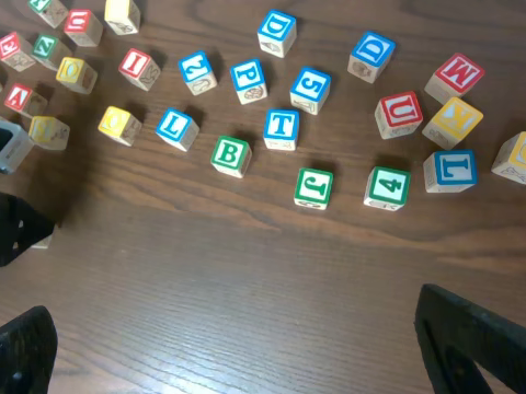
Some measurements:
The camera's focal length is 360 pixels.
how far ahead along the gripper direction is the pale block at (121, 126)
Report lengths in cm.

about 30.1 centimeters

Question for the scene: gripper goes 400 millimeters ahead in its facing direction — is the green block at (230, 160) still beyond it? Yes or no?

no

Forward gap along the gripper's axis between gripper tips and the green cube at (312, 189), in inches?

about 8.7 inches

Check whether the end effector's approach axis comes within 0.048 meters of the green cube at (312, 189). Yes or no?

no

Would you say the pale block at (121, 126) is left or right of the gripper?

left

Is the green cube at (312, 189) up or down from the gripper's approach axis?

down

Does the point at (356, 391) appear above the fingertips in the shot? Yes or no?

no

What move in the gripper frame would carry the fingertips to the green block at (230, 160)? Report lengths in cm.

0.5 centimeters right, 4.0 centimeters down, 25.3 centimeters forward

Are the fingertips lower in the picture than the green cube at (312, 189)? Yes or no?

yes

